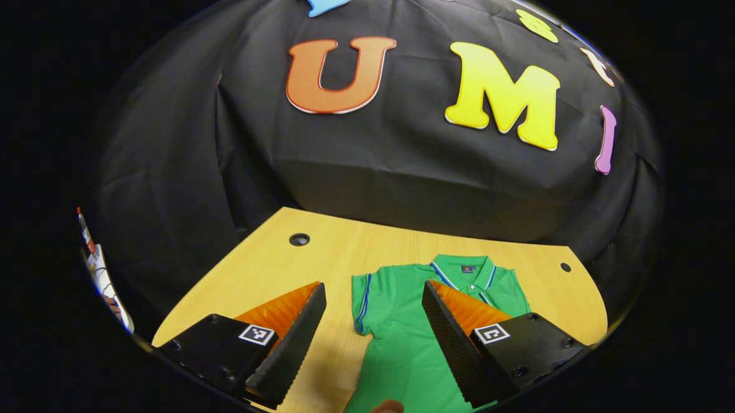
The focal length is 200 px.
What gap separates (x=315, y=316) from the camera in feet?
0.37

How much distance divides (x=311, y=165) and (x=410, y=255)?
36.4 cm

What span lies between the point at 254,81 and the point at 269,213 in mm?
497

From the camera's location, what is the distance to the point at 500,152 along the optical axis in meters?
0.39

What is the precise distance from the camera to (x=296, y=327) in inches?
3.17

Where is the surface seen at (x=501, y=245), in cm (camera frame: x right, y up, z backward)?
(41.0, -13.6, -50.1)

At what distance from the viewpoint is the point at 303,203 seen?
59.0cm

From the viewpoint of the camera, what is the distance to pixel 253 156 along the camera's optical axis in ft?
1.69

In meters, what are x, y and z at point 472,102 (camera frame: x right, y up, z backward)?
(0.237, 0.274, -0.352)

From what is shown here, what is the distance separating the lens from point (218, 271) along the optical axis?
30.9 cm

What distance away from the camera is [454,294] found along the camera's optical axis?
0.376ft

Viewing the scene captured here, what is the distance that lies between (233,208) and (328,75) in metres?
0.56

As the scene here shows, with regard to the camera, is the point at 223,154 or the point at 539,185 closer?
the point at 539,185

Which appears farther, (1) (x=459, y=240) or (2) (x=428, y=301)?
(1) (x=459, y=240)

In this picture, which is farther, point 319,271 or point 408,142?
point 408,142

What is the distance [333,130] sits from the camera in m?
0.45

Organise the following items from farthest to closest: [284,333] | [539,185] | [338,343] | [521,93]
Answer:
1. [539,185]
2. [521,93]
3. [338,343]
4. [284,333]

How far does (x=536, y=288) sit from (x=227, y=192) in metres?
0.95

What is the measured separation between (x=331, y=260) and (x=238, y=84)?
63.4 cm

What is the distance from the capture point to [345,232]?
1.736 ft

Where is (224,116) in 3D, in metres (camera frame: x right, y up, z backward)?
(-0.449, 0.315, -0.436)

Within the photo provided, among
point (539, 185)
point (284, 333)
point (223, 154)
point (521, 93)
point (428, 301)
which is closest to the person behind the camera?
point (284, 333)

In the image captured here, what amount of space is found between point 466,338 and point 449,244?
0.48 metres
